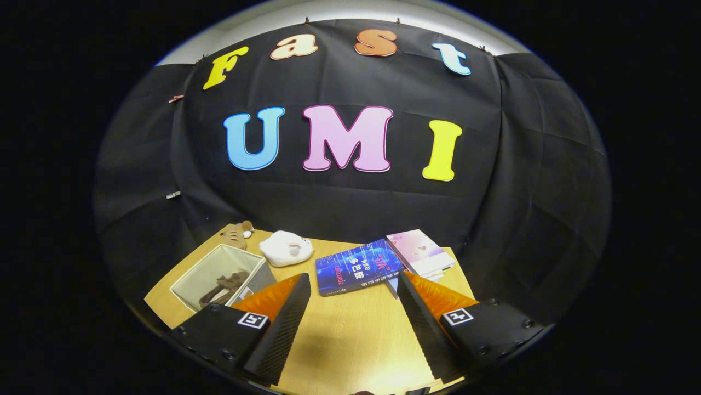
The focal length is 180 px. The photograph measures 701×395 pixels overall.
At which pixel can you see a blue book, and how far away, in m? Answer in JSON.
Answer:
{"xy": [355, 268], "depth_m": 0.531}

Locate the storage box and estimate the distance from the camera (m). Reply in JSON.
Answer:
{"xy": [222, 277], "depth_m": 0.414}

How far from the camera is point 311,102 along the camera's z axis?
2.026ft

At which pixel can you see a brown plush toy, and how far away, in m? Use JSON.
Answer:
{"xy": [239, 232], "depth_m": 0.724}

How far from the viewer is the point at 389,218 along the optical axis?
2.717ft

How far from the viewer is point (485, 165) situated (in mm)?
711

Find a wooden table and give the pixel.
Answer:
(350,340)

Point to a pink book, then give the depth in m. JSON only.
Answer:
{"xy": [418, 251], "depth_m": 0.572}

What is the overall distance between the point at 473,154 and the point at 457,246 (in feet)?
1.934

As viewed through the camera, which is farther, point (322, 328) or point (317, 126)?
point (317, 126)

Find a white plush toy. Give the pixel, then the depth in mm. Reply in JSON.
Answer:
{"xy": [286, 248], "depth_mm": 564}

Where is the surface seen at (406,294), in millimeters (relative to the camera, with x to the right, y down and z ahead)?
(37, 76, 113)

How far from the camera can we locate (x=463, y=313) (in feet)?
0.205

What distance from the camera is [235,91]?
571 millimetres

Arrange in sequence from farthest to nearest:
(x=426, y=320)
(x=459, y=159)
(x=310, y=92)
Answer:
(x=459, y=159) > (x=310, y=92) > (x=426, y=320)

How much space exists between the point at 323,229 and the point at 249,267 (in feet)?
1.489

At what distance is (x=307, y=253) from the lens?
2.037ft

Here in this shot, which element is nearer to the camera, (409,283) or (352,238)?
(409,283)

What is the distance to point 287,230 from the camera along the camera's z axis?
87.1cm

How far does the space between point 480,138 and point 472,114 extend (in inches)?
5.41

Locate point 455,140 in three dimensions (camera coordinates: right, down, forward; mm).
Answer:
(452, -330, 671)

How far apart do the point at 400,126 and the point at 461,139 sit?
30.2cm

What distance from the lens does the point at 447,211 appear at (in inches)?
32.04
